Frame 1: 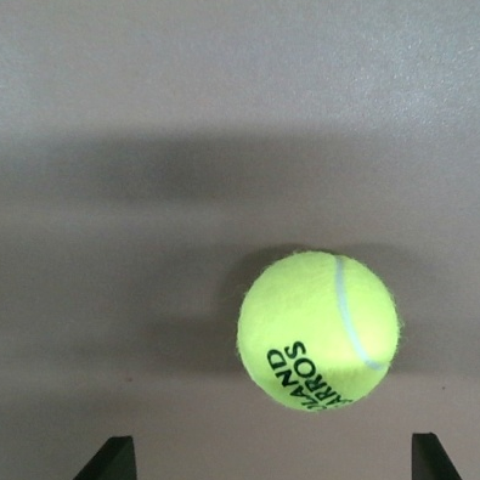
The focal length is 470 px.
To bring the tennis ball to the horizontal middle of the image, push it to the left.
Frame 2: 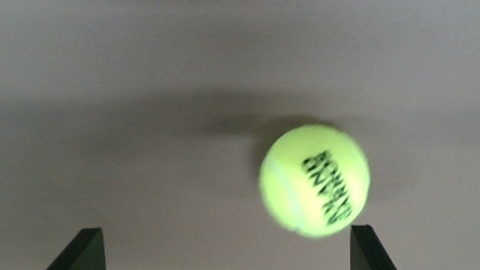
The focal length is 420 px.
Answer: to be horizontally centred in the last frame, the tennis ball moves left.
